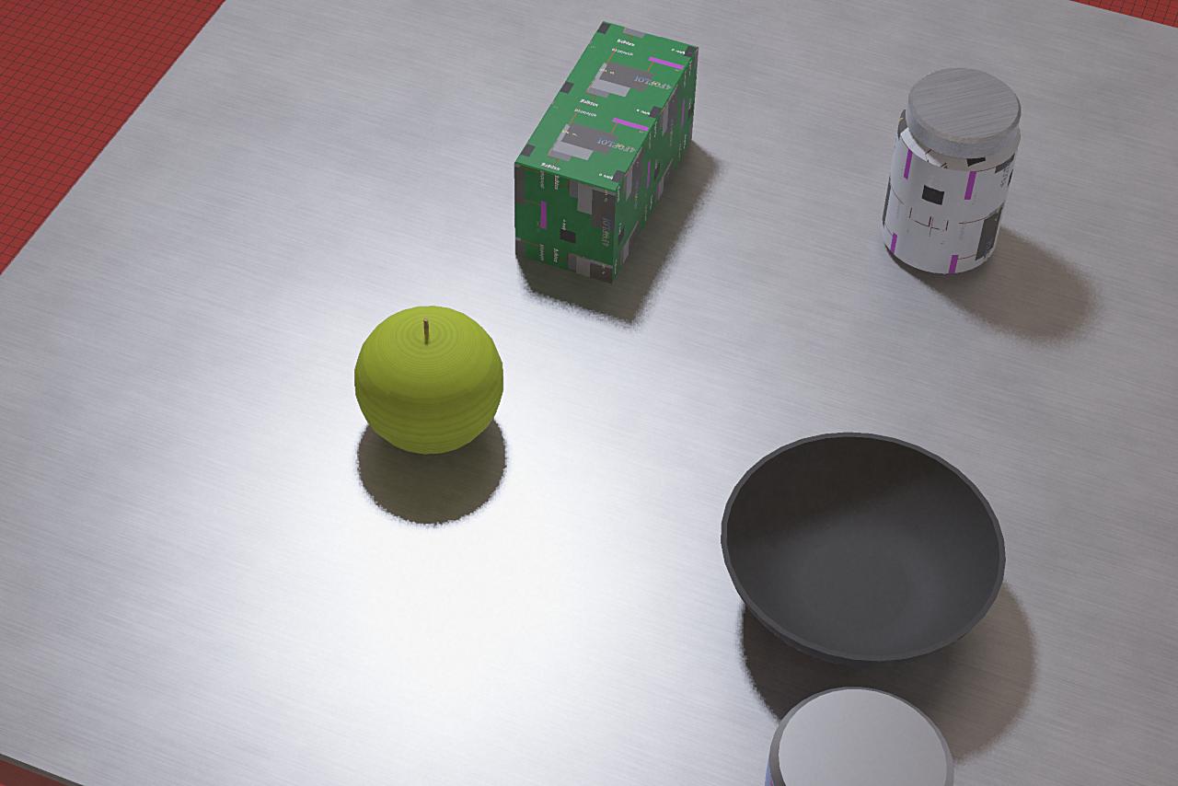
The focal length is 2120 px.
Estimate how far from the lens the bowl at [862, 549] is. Use inches. Just the number.
42.8
What distance separates the box at [605, 151] from the camera (inches)? Just the number.
46.4
Depth of the jar at [951, 170] from the viewer (inches)? Just the number.
45.5
How far does point [467, 369] lie from the point of view of this shot (inches)? Just the number.
42.6
Point [984, 61] is how far from the camera (inches)? Just the number.
53.1
Is point [606, 200] more than 30 in from where the picture was taken?
yes
From the viewpoint of this shot, is point [386, 434] under 20 in away?
no
